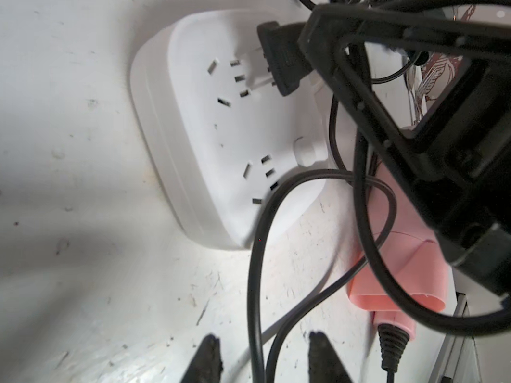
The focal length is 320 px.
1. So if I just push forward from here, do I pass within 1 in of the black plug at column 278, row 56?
Nope
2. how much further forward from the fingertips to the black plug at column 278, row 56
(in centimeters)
6.4 cm
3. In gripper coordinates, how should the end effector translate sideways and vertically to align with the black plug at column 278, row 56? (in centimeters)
0.6 cm right / 6.7 cm up
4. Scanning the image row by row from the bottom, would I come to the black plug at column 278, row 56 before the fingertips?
Nope
